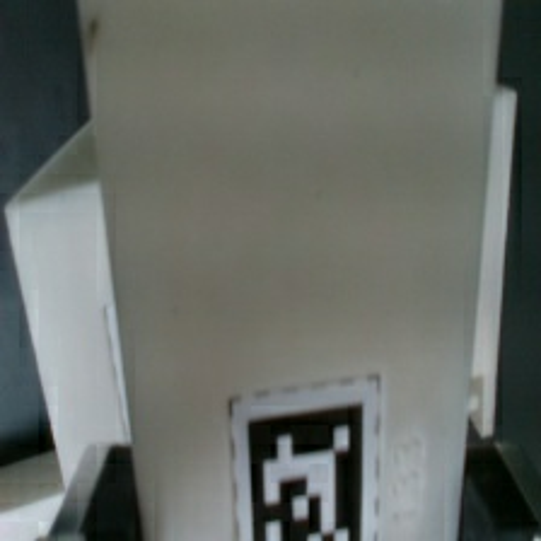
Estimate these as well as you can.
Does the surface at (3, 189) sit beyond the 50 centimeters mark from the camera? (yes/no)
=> no
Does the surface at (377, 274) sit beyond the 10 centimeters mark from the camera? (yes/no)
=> no
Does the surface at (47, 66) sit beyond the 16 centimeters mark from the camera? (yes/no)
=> yes
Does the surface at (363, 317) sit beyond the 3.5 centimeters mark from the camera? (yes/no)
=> yes
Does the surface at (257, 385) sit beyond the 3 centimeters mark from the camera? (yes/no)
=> yes
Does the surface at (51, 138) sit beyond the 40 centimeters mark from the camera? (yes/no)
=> no
